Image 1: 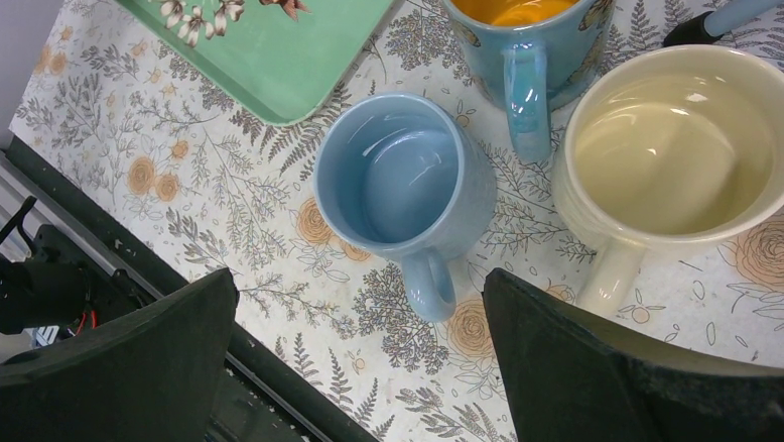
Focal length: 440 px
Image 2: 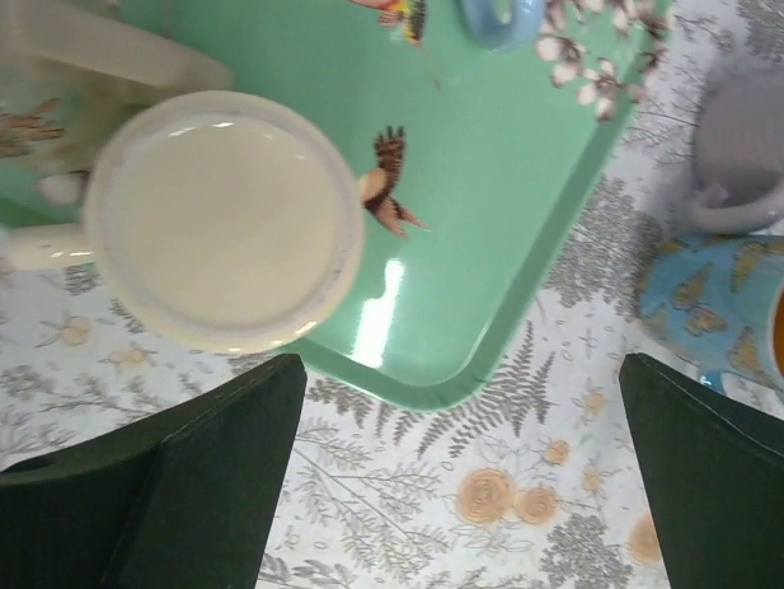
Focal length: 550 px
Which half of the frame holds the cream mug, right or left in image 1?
right
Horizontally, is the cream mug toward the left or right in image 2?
left
